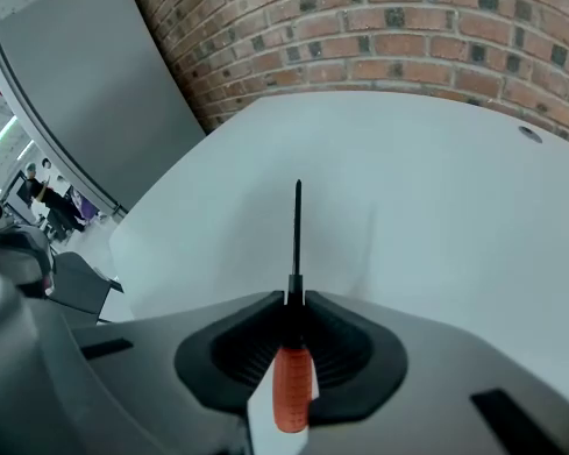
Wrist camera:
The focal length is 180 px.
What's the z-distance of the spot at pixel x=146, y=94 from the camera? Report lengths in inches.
18.1
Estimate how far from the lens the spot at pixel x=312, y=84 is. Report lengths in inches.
15.3
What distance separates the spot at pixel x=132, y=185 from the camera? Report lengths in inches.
21.8
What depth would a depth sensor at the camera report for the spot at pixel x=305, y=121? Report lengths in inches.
12.6
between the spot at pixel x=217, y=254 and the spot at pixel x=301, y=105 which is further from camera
spot at pixel x=301, y=105
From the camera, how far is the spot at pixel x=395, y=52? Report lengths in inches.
8.8
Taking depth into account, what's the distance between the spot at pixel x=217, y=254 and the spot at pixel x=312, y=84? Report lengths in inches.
19.3
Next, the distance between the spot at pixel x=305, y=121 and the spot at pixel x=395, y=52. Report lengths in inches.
10.3
